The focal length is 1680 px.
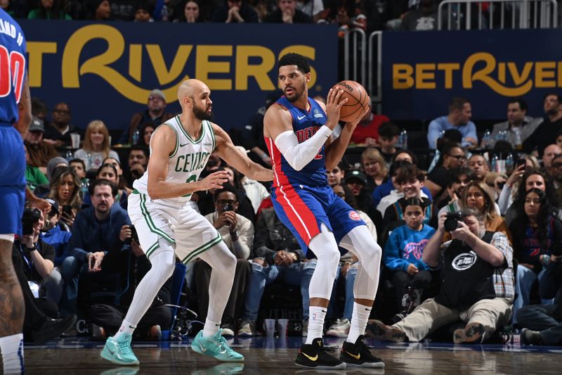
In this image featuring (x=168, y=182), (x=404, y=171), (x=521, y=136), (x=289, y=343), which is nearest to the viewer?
(x=168, y=182)

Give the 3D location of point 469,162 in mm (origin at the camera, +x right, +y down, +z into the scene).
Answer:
(2160, -282, 19216)

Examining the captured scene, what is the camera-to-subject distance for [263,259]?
16.5 meters

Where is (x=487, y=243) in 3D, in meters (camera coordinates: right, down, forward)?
(1.87, 0.51, 15.16)

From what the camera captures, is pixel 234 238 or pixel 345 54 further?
pixel 345 54

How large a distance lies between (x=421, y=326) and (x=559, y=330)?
1.27m

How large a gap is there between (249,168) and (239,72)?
1140 centimetres

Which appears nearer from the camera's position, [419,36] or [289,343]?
[289,343]

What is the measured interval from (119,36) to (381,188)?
5.77 metres

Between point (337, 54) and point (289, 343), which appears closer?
point (289, 343)

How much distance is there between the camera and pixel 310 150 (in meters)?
10.8

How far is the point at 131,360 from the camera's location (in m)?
11.0

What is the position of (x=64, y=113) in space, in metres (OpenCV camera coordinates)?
(-2.83, -0.96, 21.91)

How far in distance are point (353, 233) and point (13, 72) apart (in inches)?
125

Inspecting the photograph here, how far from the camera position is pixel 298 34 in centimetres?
2333

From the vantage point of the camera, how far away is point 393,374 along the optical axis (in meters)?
10.3

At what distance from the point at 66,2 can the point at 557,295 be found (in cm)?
1184

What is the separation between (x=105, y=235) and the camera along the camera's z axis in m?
16.1

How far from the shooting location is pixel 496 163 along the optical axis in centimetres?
2063

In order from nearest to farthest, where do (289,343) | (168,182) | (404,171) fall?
(168,182) < (289,343) < (404,171)

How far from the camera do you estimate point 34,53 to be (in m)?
23.0

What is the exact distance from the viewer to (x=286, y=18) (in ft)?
81.6

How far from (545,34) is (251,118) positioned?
190 inches
